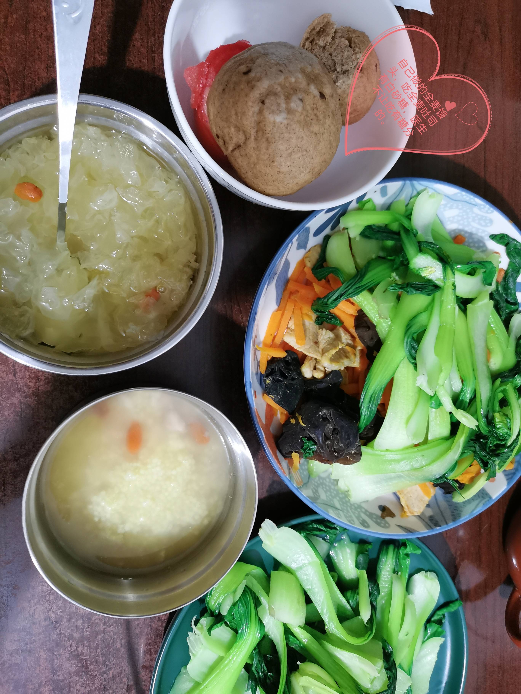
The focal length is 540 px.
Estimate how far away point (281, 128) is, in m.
0.302
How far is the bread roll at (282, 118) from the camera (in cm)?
33.5
